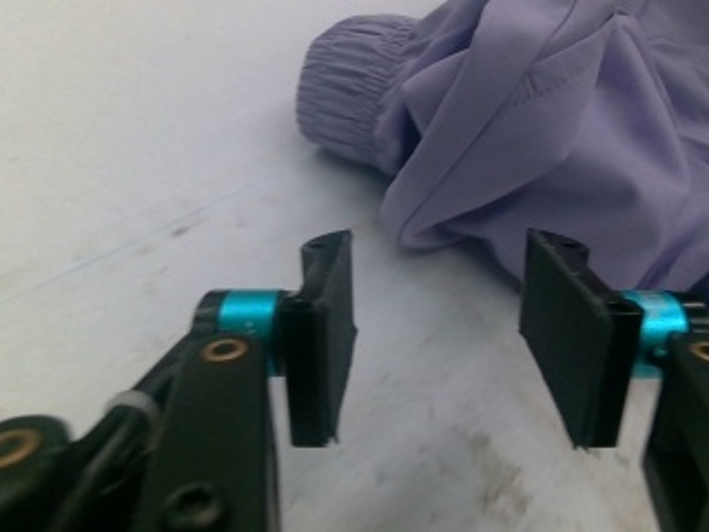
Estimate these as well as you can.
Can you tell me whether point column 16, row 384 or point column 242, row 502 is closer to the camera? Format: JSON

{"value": "point column 242, row 502"}

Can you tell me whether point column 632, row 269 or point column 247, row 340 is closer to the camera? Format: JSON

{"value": "point column 247, row 340"}

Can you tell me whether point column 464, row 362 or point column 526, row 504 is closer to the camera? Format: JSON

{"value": "point column 526, row 504"}

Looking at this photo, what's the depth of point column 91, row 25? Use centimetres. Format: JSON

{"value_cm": 23.5}

